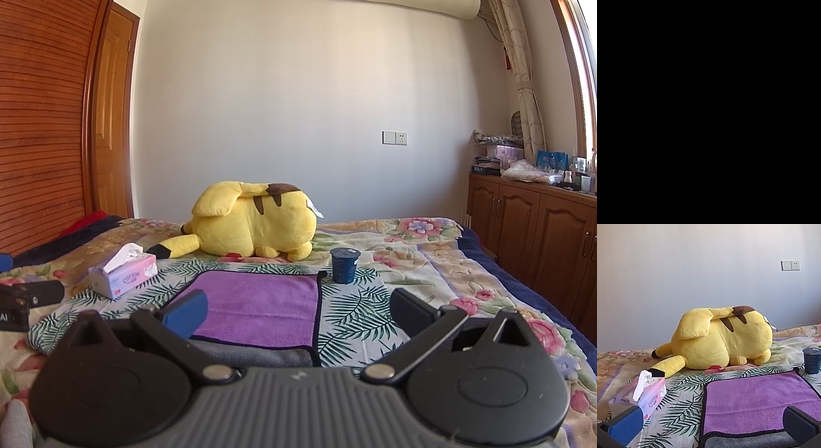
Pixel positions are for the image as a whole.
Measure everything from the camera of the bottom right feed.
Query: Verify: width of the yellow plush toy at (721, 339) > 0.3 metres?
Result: nope
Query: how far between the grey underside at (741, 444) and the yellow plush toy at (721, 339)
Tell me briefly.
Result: 0.481 metres or so.
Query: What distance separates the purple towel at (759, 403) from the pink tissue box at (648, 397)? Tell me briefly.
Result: About 0.254 metres apart.
